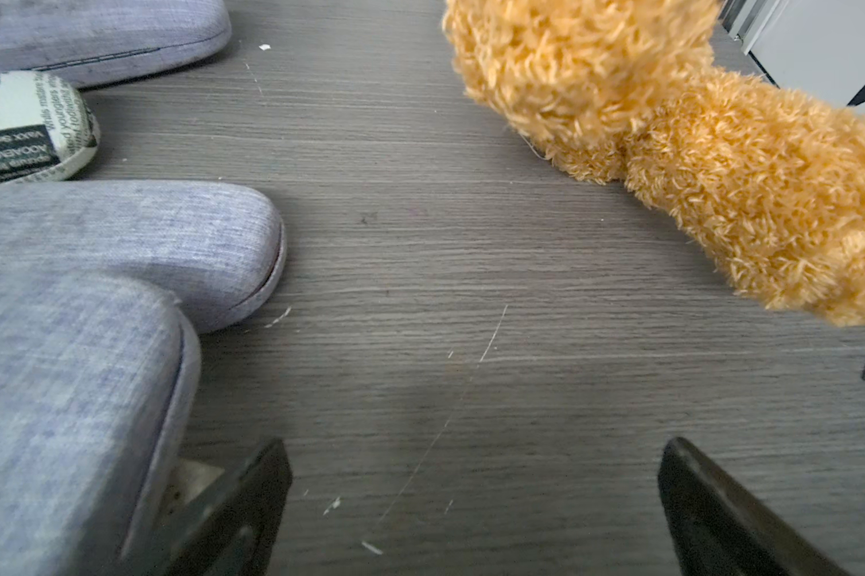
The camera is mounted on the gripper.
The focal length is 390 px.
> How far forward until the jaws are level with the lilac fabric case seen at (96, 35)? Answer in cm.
About 17.8 cm along the axis.
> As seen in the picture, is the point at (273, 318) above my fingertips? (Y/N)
Y.
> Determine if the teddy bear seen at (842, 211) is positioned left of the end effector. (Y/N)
N
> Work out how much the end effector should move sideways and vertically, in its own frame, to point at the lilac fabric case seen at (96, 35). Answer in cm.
In gripper coordinates, pointing the fingers straight at the lilac fabric case seen at (96, 35) calls for a shift of 21.9 cm to the left and 8.5 cm up.
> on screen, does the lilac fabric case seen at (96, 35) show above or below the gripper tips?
The lilac fabric case seen at (96, 35) appears above the gripper tips in the picture.
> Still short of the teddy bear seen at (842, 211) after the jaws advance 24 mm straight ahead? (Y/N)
Y
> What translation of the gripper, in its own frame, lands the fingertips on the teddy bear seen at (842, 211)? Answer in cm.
The TCP reaches the teddy bear seen at (842, 211) after a tool-frame translation of 11.3 cm to the right, 4.0 cm up and 4.9 cm forward.
